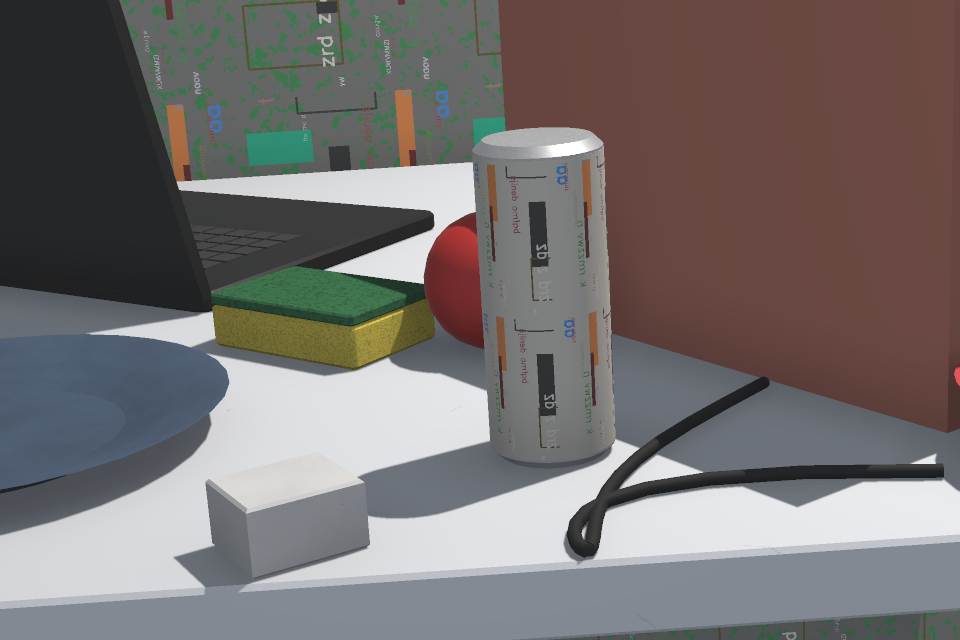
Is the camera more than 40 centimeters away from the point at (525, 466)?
yes
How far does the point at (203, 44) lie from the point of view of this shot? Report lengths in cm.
132.7 centimeters, roughly.
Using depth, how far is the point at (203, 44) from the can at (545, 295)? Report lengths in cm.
75.4 centimeters or so.
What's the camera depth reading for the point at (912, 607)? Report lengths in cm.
That's 59.1 centimeters.
